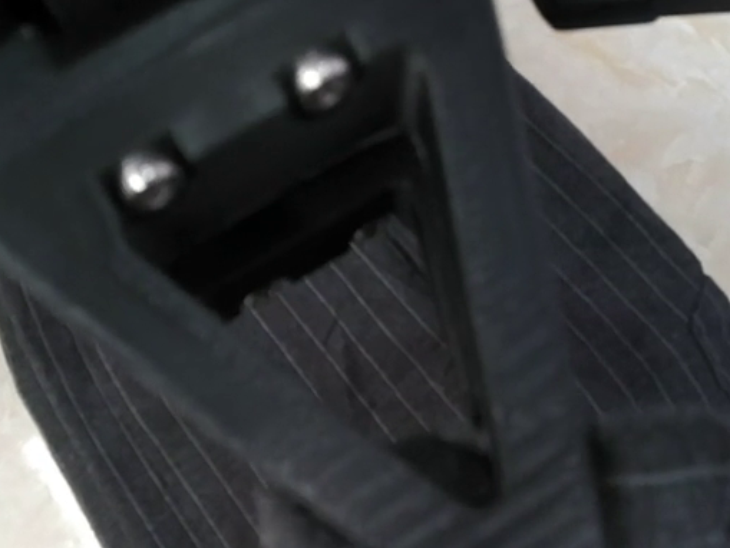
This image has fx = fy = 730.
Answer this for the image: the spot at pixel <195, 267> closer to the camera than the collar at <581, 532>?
no

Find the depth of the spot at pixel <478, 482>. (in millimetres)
roughly 79 millimetres

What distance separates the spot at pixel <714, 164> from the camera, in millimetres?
roughly 290 millimetres

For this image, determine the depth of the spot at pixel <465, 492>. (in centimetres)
roughly 7.7 centimetres

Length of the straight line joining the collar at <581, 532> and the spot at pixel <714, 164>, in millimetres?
roughly 259 millimetres

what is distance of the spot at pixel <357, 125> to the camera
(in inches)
roughly 3.3 inches

